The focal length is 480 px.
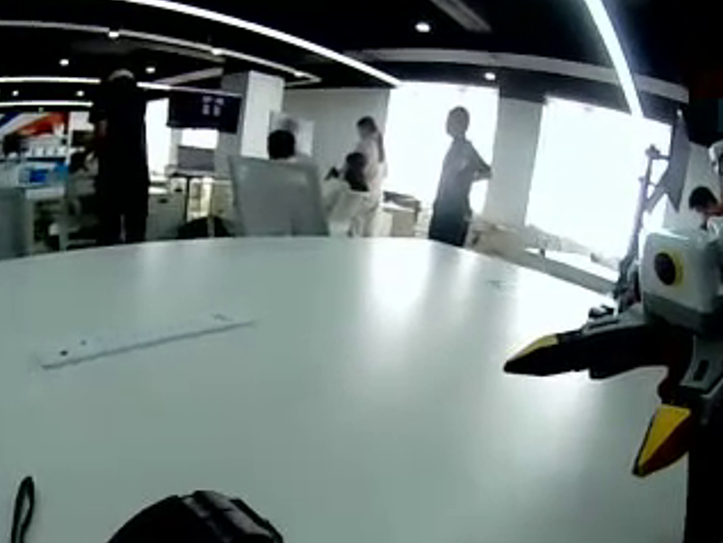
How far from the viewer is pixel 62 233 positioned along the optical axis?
3086 millimetres

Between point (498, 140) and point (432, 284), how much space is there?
524.7 cm

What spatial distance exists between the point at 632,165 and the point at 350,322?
5328 millimetres

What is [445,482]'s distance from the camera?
346 millimetres

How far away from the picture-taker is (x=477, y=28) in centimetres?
490.4

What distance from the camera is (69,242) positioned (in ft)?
10.173

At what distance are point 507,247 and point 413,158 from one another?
209.6 centimetres

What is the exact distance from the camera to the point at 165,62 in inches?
268.17

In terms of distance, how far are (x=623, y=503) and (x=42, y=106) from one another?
297.65 inches

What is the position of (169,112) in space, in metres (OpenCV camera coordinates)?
(-1.600, -1.477, 3.892)

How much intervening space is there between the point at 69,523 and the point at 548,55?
5.837 metres

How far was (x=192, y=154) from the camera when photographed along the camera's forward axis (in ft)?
13.495

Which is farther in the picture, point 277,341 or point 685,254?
point 277,341

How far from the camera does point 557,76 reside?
5.345 m

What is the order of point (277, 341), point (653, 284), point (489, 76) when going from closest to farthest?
point (653, 284), point (277, 341), point (489, 76)

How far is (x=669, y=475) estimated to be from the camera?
419 mm

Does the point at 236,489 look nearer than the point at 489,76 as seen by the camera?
Yes

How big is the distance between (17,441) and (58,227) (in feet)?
11.357

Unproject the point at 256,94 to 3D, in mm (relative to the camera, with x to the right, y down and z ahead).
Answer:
(-1462, -2726, 6860)

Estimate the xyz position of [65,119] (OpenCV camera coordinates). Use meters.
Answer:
(-3.886, -2.349, 5.572)

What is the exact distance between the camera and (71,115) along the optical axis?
5.613 metres

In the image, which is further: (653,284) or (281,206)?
(281,206)

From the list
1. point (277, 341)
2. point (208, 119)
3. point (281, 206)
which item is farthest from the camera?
point (208, 119)
